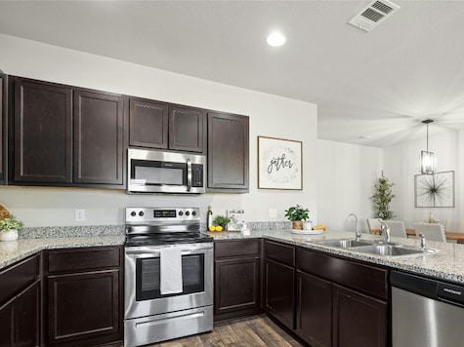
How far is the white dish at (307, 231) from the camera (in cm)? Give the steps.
Endpoints: (290, 231), (323, 232)
Actual size ≈ 37.1 cm
Apparent size = √((323 - 290)² + (232 - 231)²) = 33 px
Focal length ≈ 280 px
Distance = focal length × actual size / apparent size = 280 × 37.1 / 33 = 314.8 cm
